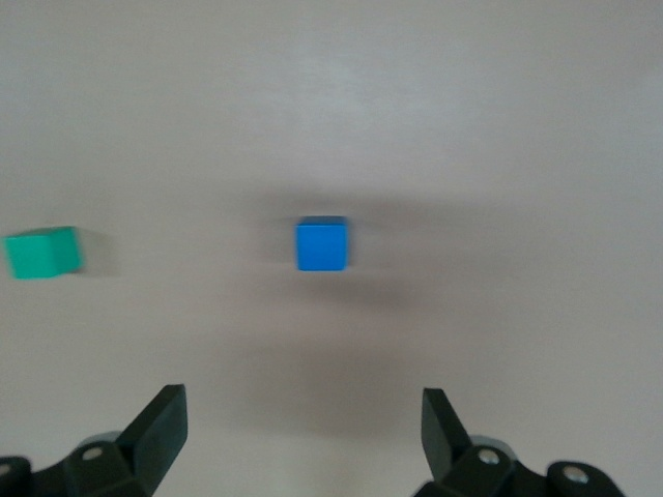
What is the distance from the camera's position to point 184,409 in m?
0.16

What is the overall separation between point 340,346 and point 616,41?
43.2 centimetres

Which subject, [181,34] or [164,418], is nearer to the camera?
[164,418]

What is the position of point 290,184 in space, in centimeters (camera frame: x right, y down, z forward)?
(-4.8, -7.2, 44.4)

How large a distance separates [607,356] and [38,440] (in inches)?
29.70

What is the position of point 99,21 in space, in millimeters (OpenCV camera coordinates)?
(-243, -238, 411)

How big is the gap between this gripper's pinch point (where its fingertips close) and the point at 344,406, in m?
0.38

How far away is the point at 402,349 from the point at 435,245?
13.4cm

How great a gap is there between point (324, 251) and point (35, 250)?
312 mm

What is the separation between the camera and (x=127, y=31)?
412 millimetres

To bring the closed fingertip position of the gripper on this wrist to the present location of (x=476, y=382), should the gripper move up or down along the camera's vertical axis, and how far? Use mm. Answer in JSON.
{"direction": "down", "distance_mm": 104}

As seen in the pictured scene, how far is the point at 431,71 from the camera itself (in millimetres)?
406

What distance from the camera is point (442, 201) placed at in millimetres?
439

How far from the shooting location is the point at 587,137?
0.41 metres

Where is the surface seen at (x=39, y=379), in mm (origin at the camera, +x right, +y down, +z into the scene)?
(-391, 172, 527)

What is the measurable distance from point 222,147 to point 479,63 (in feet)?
0.92

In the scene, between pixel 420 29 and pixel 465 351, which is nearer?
pixel 420 29

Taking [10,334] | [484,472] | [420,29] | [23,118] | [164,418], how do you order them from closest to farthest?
[484,472], [164,418], [420,29], [23,118], [10,334]

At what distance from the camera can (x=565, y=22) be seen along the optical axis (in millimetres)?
388

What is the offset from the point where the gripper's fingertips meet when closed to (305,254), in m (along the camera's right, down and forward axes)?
(-0.019, -0.056, 0.250)

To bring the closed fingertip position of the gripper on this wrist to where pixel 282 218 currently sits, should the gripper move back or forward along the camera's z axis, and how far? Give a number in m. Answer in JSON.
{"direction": "forward", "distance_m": 0.290}

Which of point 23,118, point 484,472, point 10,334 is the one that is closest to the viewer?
point 484,472

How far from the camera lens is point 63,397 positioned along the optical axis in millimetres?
532

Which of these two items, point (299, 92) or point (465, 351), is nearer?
point (299, 92)

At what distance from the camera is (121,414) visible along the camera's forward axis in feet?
1.75

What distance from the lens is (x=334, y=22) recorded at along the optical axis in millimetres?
399

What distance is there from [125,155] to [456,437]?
0.46 m
